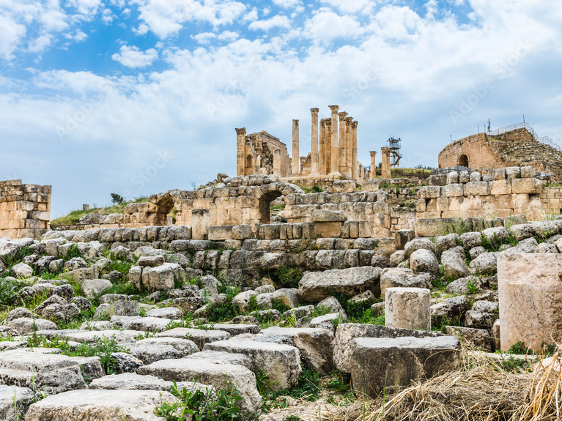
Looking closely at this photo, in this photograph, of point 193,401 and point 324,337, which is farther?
point 324,337

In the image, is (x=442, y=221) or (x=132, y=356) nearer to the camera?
(x=132, y=356)

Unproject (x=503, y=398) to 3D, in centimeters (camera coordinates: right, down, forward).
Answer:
(144, 122, 293)

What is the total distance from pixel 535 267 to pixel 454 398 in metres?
2.90

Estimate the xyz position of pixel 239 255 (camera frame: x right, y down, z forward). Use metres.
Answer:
(-0.91, 1.02, 10.34)

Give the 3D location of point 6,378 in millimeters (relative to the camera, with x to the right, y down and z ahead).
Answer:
(-2111, 1291, 3575)

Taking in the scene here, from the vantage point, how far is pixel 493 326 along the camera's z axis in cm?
574

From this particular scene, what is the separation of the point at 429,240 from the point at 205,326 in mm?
4481

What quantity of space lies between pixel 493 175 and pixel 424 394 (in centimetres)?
1214

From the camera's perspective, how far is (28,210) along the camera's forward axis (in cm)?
1824

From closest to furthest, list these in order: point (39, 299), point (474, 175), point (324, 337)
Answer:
point (324, 337)
point (39, 299)
point (474, 175)

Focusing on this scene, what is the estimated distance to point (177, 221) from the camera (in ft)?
56.2

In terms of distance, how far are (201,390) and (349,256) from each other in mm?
6197

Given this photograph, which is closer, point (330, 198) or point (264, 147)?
point (330, 198)

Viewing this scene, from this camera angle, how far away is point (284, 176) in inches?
1545

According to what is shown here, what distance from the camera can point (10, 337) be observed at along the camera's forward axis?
553 centimetres

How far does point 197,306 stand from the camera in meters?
8.68

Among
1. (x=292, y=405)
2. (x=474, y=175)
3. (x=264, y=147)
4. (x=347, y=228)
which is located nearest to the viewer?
(x=292, y=405)

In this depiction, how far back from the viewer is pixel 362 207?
527 inches

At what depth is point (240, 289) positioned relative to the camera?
9.71 metres

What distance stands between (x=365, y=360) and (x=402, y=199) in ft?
54.3

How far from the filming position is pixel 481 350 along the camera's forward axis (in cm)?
465

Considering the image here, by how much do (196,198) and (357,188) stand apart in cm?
754
